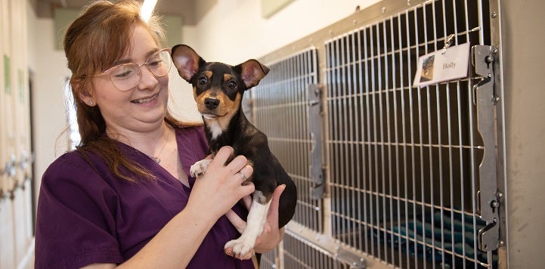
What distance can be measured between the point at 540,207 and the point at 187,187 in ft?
3.02

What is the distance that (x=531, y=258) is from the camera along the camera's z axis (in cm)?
107

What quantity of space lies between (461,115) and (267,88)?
149 cm

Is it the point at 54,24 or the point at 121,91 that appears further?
the point at 54,24

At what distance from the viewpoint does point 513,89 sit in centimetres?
105

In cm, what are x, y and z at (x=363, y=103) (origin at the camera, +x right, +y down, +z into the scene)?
(35, -12, 159)

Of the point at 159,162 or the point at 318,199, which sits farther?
the point at 318,199

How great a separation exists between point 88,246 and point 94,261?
0.03m

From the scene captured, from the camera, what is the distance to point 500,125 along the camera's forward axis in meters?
1.06

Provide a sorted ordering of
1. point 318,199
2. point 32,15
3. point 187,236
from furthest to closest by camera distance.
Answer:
point 32,15, point 318,199, point 187,236

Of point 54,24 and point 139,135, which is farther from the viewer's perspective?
point 54,24

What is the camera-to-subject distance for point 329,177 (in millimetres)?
1890

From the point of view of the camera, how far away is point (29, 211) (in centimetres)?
480

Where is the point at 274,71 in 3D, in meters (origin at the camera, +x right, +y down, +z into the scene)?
(0.01, -0.37, 2.44)

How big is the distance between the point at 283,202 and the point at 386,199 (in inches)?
18.2

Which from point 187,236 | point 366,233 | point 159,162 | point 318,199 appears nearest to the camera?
point 187,236

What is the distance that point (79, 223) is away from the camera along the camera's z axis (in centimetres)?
89

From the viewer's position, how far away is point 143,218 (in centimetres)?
97

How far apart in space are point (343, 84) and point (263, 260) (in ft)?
4.66

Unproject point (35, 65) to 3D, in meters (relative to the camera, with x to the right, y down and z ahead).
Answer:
(-2.75, -0.80, 4.77)

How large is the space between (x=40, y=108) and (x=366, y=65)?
4.62 metres

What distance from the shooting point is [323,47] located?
1.85 m

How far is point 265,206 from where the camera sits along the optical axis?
1062mm
